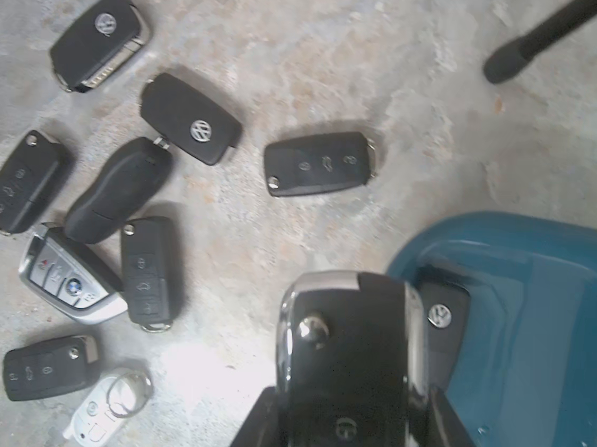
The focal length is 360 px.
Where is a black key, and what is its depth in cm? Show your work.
Pixel: (318, 163)
Endpoints: (264, 168), (370, 159)
Span in the image = √((370 − 264)² + (168 − 159)²) = 106 px
Actual span ≈ 6.6 cm
Depth = focal length × actual span / span in the image = 360 × 6.6 / 106 = 22.4 cm
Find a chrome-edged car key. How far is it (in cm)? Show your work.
Pixel: (61, 269)
Endpoints: (28, 245), (120, 313)
Span in the image = √((120 − 28)² + (313 − 245)²) = 114 px
Actual span ≈ 7.7 cm
Depth = focal length × actual span / span in the image = 360 × 7.7 / 114 = 24.3 cm
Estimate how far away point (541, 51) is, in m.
0.19
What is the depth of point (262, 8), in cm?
23.9
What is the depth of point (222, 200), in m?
0.24
